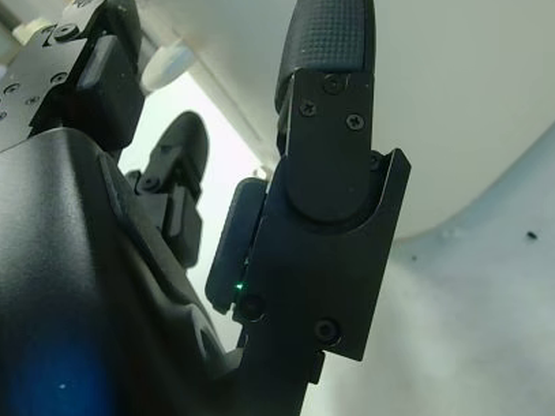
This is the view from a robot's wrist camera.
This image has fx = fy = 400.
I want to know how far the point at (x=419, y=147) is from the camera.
16.9 cm.
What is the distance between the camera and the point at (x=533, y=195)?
17.3 cm.
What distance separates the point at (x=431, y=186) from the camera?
17.6 cm.
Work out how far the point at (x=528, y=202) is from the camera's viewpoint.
17.2 cm.
